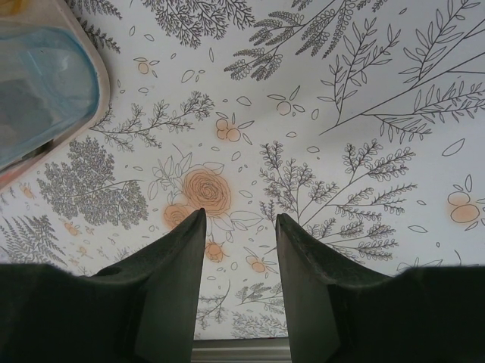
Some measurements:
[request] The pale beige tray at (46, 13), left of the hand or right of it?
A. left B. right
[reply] A.
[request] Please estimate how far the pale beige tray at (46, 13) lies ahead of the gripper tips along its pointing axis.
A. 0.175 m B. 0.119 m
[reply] B.
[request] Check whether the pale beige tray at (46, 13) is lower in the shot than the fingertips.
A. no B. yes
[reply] A.
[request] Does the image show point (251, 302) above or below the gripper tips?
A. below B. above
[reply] A.
